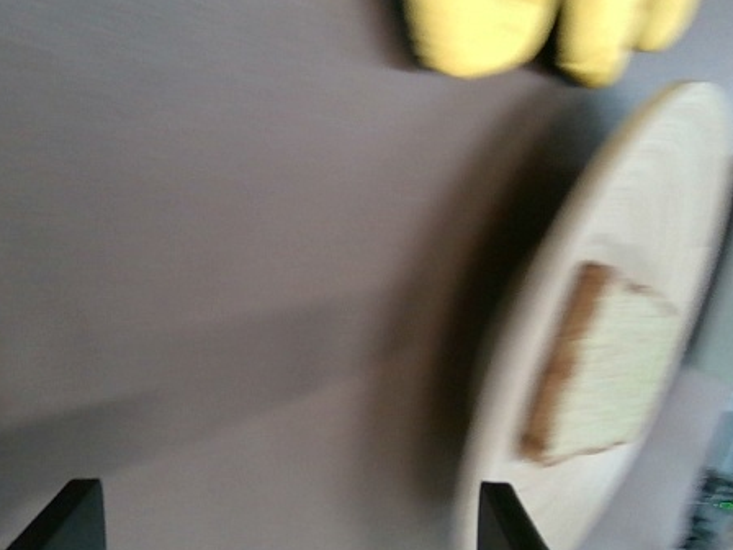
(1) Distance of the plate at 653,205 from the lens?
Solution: 38.0 centimetres, roughly.
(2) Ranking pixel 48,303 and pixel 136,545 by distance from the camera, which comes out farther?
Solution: Pixel 136,545 is further away.
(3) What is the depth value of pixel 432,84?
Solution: Around 22.7 centimetres.
